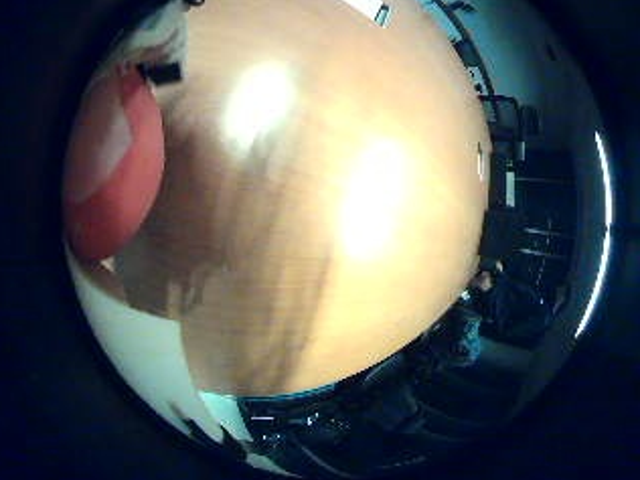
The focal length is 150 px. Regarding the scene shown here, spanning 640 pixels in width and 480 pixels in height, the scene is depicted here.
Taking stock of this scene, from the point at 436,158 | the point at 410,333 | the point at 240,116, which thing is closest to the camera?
the point at 240,116

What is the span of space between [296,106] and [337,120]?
38mm

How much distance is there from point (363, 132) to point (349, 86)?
5.0cm

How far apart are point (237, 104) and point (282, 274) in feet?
0.441

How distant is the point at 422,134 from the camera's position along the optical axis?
15.3 cm

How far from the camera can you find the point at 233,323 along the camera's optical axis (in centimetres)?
12.3

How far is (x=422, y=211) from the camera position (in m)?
0.196

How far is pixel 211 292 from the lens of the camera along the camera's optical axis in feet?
0.350

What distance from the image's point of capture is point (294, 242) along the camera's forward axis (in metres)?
0.123

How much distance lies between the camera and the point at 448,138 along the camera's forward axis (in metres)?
0.192

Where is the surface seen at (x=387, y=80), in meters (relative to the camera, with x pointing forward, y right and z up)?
(0.103, 0.079, 0.187)

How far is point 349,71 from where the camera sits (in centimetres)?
8.6

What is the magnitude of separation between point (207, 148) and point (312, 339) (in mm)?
211

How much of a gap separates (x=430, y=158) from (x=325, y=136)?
188 mm

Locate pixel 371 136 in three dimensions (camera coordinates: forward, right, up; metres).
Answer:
(0.121, 0.050, 0.101)

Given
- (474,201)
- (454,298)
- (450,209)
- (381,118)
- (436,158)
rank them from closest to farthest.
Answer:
(381,118) → (436,158) → (450,209) → (474,201) → (454,298)

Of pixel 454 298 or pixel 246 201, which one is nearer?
pixel 246 201

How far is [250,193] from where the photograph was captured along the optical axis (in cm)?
9.7

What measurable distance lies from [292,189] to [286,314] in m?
0.117

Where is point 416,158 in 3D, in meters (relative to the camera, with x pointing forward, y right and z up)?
(0.159, 0.131, 0.105)

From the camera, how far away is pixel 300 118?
91 mm

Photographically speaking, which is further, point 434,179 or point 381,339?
point 381,339

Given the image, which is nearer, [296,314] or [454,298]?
[296,314]
